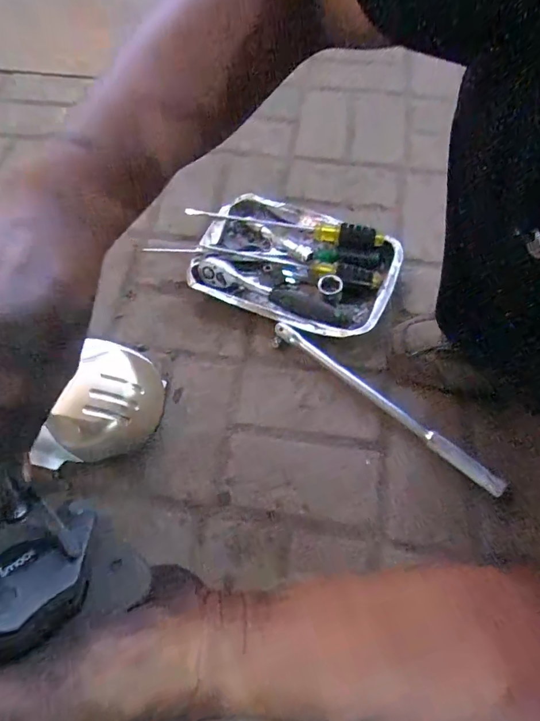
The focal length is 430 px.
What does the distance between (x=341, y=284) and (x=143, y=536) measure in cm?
43.1

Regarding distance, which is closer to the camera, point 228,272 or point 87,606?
point 87,606

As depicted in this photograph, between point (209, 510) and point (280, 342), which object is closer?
point (209, 510)

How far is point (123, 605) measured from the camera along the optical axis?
196 mm

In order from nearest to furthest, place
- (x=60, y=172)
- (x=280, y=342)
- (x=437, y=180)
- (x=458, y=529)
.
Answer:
(x=60, y=172)
(x=458, y=529)
(x=280, y=342)
(x=437, y=180)

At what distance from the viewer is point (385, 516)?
21.21 inches

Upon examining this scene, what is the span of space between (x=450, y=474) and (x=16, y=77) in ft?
3.80

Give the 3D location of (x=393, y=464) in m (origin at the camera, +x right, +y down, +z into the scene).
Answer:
(0.160, 0.135, 0.564)

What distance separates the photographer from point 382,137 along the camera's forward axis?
2.969 feet

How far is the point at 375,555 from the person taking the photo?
0.52 meters

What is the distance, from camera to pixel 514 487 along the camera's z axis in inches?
20.30

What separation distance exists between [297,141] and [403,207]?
243 mm

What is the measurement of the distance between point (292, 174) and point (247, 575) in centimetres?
65.8

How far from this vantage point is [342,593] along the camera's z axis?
24.4 cm

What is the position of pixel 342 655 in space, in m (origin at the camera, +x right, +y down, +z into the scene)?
(0.036, 0.147, 0.215)

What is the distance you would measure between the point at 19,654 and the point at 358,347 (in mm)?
550

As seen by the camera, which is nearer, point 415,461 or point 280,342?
point 415,461

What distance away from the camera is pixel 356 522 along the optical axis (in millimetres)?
538

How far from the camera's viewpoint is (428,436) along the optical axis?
0.55 metres

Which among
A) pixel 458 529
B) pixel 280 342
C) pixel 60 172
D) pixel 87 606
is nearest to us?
pixel 87 606

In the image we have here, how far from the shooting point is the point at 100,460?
55.0cm

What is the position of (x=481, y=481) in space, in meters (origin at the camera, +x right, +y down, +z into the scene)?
(0.260, 0.149, 0.532)

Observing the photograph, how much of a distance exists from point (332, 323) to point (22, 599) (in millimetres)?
510
